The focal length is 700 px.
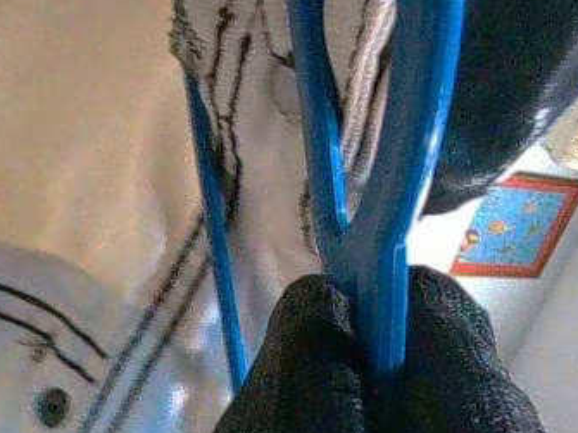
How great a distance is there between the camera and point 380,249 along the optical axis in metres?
0.073

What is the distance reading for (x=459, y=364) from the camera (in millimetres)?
68

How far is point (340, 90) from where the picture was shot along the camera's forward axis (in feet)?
0.311

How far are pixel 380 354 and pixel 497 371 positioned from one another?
0.012 metres

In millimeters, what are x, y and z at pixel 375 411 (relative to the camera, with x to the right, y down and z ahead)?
(9, 21, 74)

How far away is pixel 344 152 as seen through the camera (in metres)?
0.095

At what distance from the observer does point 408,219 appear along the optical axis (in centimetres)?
7.1

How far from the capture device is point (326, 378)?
6.7 cm

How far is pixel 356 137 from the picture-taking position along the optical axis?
0.319 feet

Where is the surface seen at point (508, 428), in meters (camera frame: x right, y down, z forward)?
(0.019, 0.019, 0.061)

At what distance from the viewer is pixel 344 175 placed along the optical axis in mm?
97

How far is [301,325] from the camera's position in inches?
2.87

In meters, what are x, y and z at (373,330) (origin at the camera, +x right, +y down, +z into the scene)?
(0.009, 0.012, 0.075)
